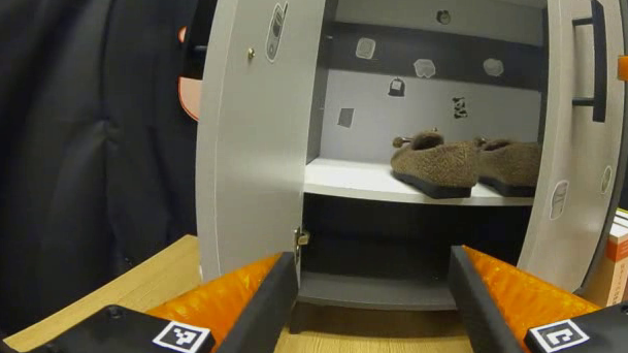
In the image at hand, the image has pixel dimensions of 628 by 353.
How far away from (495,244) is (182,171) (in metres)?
0.869

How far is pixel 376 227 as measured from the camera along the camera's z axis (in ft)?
2.414

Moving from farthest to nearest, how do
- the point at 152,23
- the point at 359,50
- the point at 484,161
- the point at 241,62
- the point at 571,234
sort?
the point at 152,23 > the point at 359,50 > the point at 484,161 > the point at 571,234 > the point at 241,62

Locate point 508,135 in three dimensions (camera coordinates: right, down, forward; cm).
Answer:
(45.4, -9.1, 67.2)

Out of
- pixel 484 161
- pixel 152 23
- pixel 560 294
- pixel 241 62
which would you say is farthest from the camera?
pixel 152 23

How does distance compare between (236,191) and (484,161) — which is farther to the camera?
(484,161)

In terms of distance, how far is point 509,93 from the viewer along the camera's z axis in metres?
0.637

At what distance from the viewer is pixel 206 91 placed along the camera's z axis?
190 mm

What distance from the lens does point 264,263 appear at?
0.151 metres

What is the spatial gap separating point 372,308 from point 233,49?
45.5cm

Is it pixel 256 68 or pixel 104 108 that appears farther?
pixel 104 108

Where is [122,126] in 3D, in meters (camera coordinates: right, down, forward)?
(-0.564, -0.126, 0.840)

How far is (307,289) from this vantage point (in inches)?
20.00

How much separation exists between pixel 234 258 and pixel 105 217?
31.64 inches

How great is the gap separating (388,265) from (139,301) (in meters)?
0.534

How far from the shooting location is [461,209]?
0.688 metres

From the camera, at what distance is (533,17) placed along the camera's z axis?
1.834 feet

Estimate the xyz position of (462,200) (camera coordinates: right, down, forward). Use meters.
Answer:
(0.200, 0.045, 0.422)

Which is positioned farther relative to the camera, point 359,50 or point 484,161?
point 359,50

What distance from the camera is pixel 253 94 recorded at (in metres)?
0.238

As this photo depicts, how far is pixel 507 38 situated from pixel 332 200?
0.587 meters

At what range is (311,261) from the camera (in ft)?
1.966

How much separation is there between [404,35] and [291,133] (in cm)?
46.1
